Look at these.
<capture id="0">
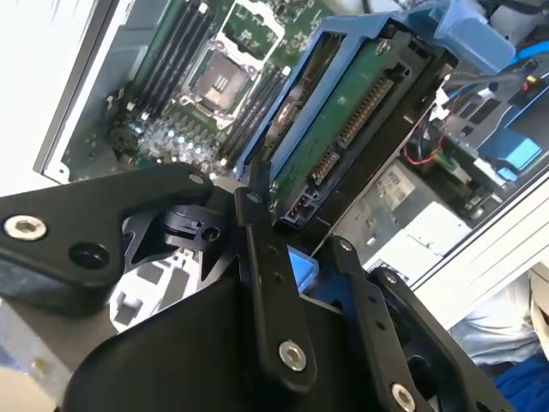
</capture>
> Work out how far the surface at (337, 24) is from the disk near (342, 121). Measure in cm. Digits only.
7.5
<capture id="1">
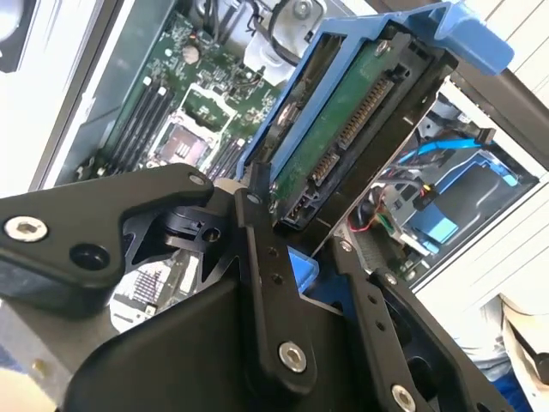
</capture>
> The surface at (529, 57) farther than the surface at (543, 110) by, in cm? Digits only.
14.1
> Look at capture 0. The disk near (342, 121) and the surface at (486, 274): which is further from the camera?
surface at (486, 274)
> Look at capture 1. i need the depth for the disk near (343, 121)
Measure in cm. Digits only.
11.9
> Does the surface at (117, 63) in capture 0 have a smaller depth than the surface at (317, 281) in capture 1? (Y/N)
N
